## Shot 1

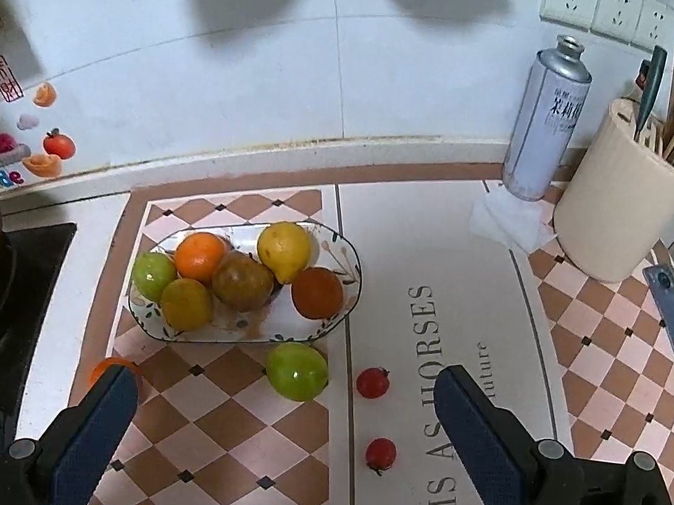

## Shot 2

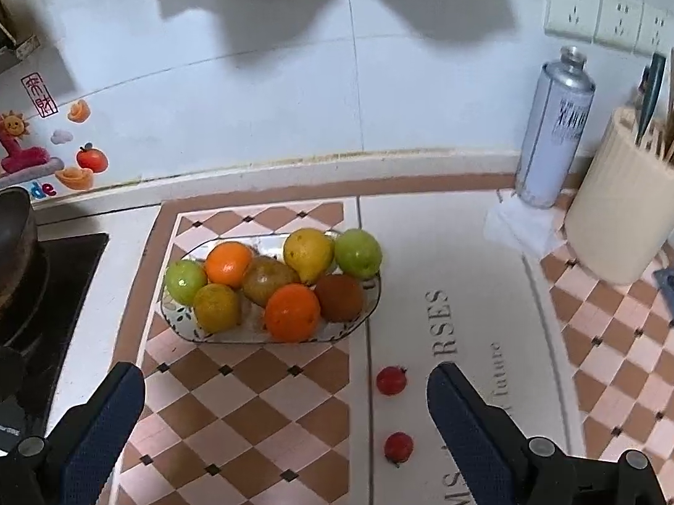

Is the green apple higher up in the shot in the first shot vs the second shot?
no
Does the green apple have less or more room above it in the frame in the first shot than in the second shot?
more
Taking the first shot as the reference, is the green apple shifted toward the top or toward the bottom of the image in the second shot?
toward the top
